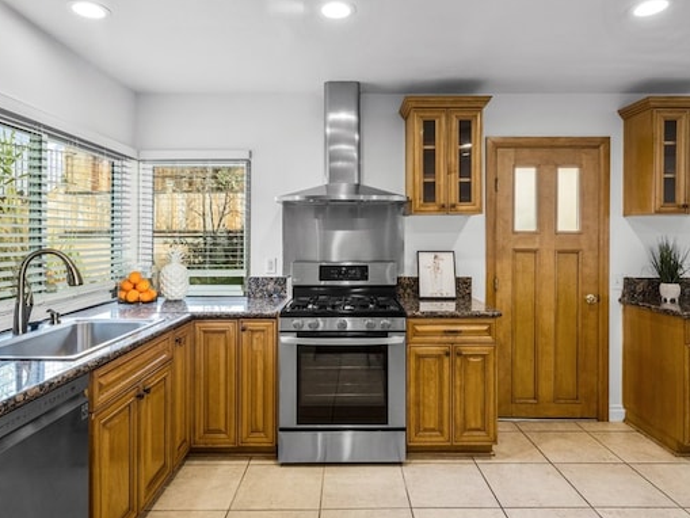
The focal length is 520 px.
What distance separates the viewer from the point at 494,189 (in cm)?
385

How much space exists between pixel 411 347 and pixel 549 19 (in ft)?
6.41

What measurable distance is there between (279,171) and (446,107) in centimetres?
132

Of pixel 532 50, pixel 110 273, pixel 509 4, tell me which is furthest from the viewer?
pixel 110 273

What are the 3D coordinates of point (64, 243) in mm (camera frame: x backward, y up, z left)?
(-3130, 92, 1648)

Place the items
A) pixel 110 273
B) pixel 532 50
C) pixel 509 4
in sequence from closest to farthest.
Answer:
pixel 509 4, pixel 532 50, pixel 110 273

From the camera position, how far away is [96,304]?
3.42 m

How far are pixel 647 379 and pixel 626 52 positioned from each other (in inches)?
85.6

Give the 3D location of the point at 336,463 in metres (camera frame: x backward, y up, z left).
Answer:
(-3.13, -1.23, 0.05)

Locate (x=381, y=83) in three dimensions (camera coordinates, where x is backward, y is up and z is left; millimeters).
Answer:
(-3609, 1230, -259)

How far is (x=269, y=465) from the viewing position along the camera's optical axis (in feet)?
10.3

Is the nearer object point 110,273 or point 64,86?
point 64,86

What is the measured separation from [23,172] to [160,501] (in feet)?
6.02

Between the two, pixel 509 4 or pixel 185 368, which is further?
pixel 185 368

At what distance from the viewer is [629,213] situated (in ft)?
12.3

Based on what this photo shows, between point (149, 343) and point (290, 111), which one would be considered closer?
point (149, 343)

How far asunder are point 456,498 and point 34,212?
2709mm

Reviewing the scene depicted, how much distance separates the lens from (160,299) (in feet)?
12.5

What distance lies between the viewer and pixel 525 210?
12.7ft

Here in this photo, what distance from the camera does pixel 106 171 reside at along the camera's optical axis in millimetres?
3652

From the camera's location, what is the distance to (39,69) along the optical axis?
283 cm

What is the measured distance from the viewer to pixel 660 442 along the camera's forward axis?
3341 millimetres

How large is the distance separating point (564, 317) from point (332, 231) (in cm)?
187
